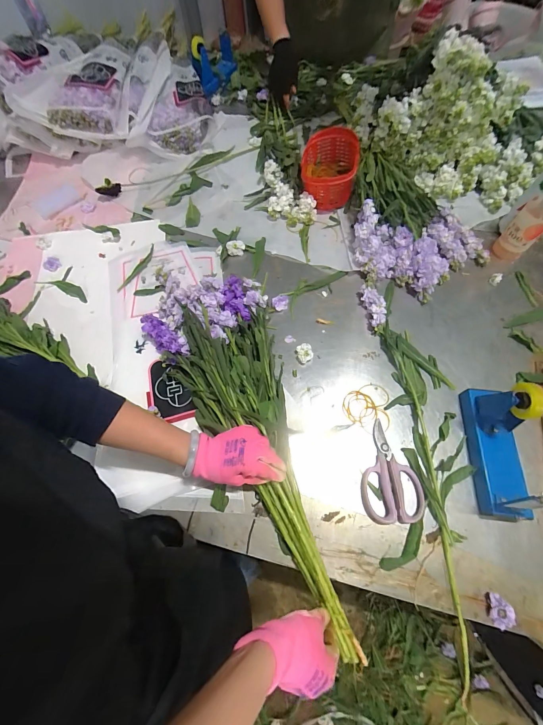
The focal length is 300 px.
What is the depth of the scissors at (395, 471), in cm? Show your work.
Opposite edges: (379, 419), (382, 525)
Actual span parallel to the image plane ≈ 17.3 cm
Span in pixels = √((382 − 379)² + (525 − 419)²) = 106 px
Distance from the camera = focal length × actual span ÷ span in pixels = 300 × 17.3 ÷ 106 = 49.0 cm
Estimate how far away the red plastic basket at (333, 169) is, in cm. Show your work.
Opposite edges: (330, 126), (330, 212)
Actual span parallel to the image plane ≈ 22.1 cm
Span in pixels = 212 − 126 = 86 px
Distance from the camera = focal length × actual span ÷ span in pixels = 300 × 22.1 ÷ 86 = 77.1 cm
